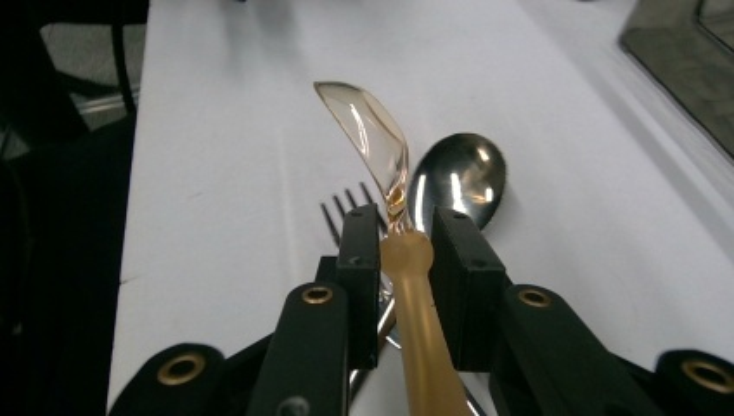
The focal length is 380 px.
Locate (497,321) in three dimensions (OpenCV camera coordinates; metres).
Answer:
(0.025, 0.021, 0.071)

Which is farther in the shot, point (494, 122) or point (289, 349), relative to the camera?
point (494, 122)

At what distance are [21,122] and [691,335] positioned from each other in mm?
464

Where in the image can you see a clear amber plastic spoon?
(373, 130)

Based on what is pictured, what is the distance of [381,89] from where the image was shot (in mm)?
197

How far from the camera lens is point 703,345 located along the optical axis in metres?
0.12

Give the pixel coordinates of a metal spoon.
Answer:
(459, 177)

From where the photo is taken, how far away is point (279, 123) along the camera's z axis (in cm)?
18.8

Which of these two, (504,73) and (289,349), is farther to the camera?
(504,73)

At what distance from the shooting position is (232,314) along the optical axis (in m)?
0.14

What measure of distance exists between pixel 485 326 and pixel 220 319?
0.335ft

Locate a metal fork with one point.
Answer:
(341, 212)

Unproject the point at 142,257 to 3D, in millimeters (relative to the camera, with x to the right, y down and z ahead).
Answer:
(-92, 20, 154)

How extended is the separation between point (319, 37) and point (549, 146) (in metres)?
0.14

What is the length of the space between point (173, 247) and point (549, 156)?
0.17 metres

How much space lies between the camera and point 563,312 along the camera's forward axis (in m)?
0.06

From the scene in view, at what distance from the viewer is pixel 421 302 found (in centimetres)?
8.4

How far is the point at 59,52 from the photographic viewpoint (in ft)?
4.00

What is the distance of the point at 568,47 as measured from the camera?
0.20m
